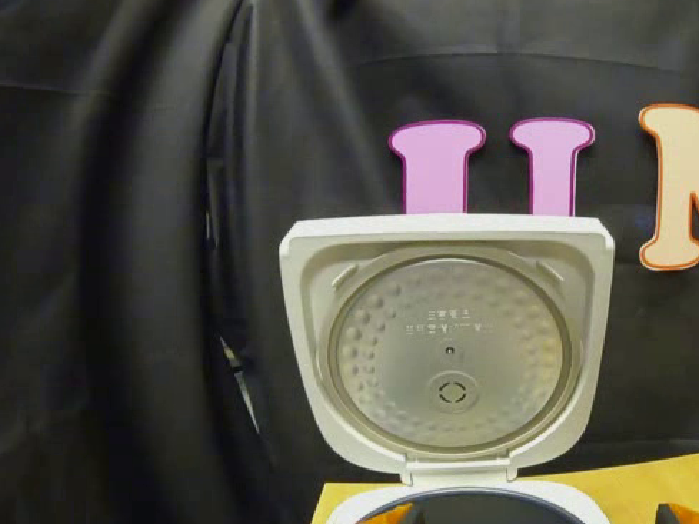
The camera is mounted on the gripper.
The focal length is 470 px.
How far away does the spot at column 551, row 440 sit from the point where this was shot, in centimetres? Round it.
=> 31cm
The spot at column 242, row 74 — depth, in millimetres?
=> 646mm
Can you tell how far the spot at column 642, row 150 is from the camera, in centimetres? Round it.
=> 54cm
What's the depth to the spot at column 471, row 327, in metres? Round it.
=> 0.30m
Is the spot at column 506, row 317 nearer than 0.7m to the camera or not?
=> yep
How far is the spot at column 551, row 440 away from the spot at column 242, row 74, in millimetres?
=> 682mm
